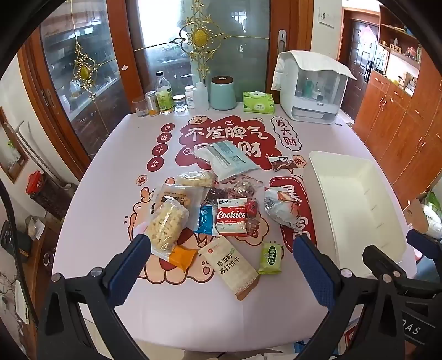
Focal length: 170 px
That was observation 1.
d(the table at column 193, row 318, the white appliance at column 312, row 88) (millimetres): 769
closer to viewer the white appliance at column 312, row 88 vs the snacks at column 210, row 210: snacks
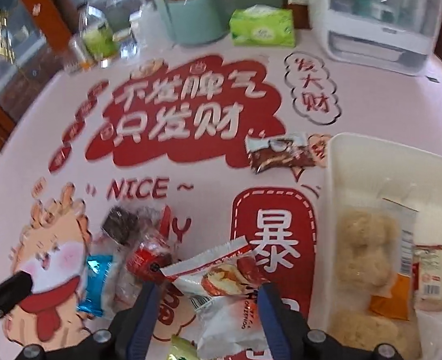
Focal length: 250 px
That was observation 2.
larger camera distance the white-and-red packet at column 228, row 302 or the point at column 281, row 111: point at column 281, row 111
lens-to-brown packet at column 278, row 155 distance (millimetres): 285
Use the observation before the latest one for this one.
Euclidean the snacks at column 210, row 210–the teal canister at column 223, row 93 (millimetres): 484
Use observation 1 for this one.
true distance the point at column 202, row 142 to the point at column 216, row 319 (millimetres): 481
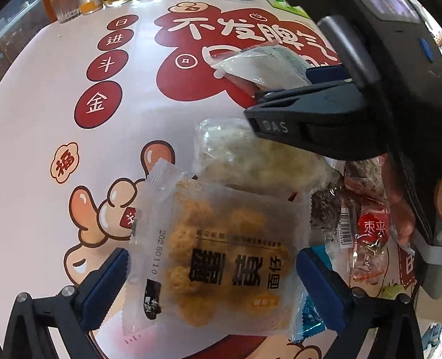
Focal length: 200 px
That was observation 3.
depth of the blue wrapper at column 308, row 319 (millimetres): 97
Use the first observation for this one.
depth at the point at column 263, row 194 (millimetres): 399
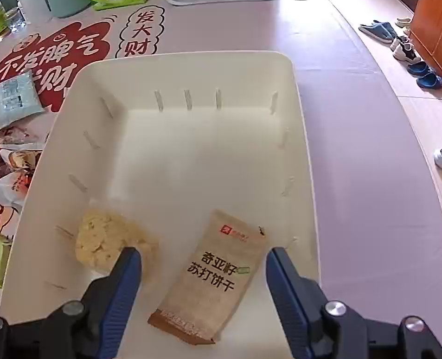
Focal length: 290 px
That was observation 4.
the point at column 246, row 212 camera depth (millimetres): 280
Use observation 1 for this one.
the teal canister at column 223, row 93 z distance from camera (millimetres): 597
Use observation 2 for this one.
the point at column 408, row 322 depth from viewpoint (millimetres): 154
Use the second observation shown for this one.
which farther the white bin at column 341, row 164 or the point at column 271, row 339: white bin at column 341, row 164
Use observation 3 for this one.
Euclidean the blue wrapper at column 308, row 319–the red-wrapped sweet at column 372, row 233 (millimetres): 91
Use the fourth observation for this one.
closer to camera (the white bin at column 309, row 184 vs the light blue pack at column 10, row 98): white bin
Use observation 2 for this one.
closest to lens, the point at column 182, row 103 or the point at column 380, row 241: point at column 380, row 241
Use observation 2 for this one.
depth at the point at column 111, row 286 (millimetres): 228
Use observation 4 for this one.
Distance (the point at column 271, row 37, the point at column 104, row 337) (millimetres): 471
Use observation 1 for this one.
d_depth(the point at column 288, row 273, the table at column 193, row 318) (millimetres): 44
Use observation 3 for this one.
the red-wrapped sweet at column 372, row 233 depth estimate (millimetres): 127
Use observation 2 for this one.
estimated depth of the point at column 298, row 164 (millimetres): 288
